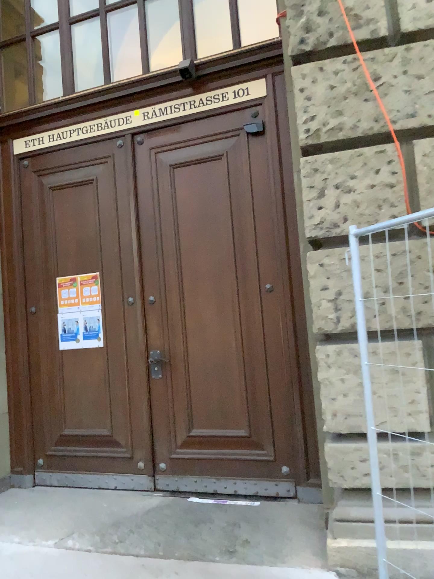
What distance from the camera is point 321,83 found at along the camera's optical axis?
2.58 metres

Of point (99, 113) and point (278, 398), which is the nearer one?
point (278, 398)

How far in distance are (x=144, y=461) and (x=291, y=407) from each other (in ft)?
4.10

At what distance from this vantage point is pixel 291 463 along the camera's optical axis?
330 centimetres

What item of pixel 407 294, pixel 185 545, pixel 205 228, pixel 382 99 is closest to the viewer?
pixel 407 294

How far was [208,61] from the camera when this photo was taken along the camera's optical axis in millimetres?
3549

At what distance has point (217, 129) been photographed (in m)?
3.60

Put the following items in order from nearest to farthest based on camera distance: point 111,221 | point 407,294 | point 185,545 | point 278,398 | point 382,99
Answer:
point 407,294, point 382,99, point 185,545, point 278,398, point 111,221

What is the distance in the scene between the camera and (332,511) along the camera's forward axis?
2465 mm

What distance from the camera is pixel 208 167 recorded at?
11.9 feet

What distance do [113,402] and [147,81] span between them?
8.30 feet

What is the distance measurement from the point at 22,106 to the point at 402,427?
13.0ft

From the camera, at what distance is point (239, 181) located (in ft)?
11.5

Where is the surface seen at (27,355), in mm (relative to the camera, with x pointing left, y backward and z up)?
(1610, -4094, -612)

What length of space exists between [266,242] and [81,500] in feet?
7.63

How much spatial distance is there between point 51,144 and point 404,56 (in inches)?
114

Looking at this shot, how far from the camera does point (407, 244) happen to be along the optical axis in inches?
84.0

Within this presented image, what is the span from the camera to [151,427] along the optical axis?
369 centimetres

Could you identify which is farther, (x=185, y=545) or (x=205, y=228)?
(x=205, y=228)

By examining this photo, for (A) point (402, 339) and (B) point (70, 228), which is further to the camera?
(B) point (70, 228)

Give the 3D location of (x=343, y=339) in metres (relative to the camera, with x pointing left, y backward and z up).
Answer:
(-0.65, -2.46, -0.29)

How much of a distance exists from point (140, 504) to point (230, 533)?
2.72 feet

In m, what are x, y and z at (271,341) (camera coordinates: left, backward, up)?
(-0.39, -3.38, -0.41)
